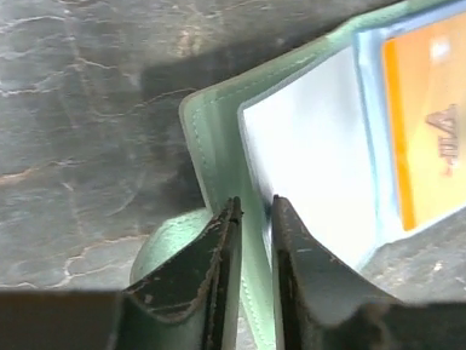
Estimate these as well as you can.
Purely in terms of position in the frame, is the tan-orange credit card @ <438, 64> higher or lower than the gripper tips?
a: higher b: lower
a: higher
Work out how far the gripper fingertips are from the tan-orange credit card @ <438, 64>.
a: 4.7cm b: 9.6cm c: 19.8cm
b: 9.6cm
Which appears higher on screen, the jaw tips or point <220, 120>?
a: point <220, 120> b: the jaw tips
a: point <220, 120>
